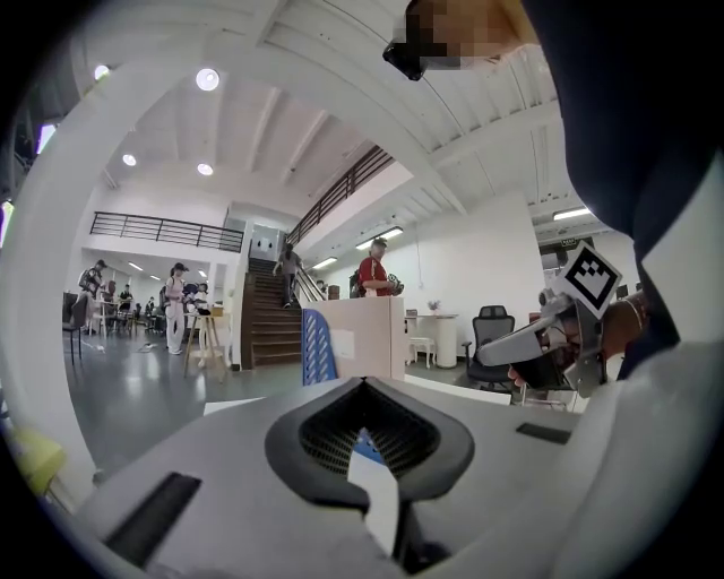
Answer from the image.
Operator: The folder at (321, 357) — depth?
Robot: About 367 mm.
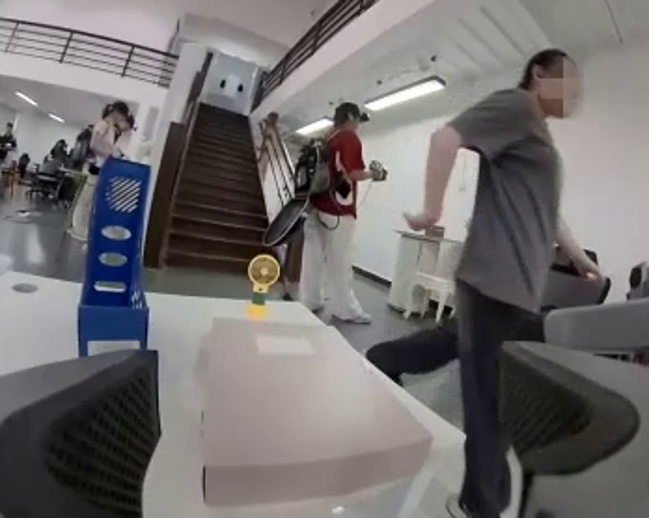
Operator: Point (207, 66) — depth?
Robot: About 5376 mm.
